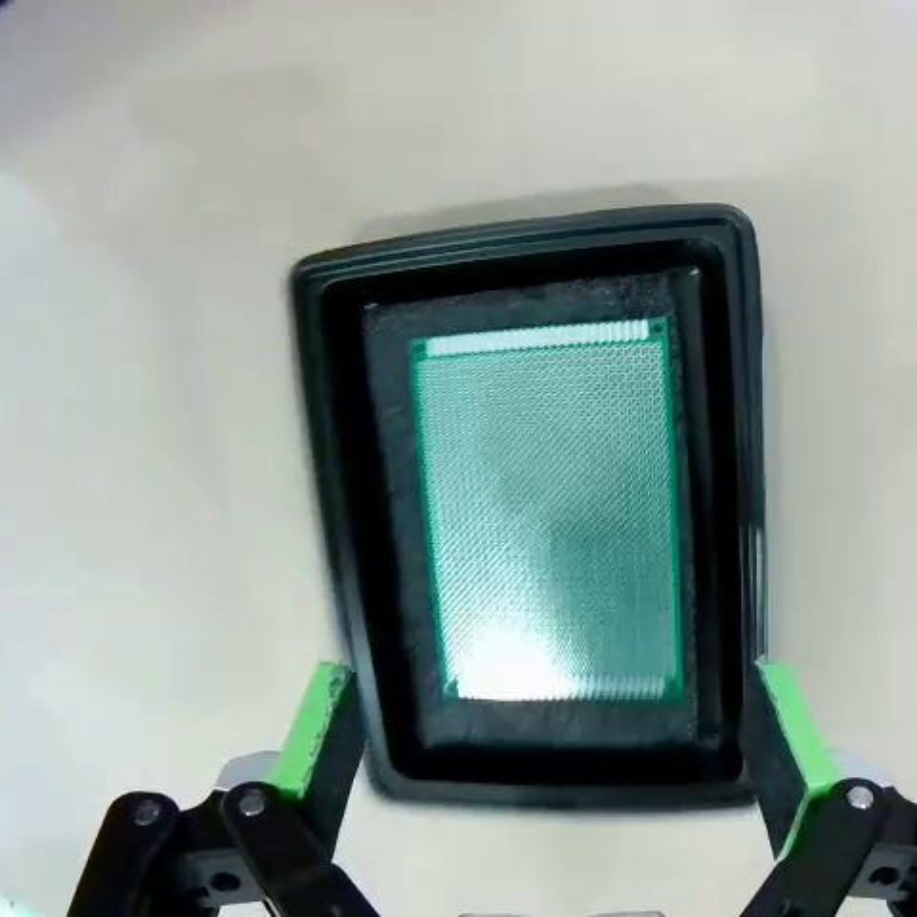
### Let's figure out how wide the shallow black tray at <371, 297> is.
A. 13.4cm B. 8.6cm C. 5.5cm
A

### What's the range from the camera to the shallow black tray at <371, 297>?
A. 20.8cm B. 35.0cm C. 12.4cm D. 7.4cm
A

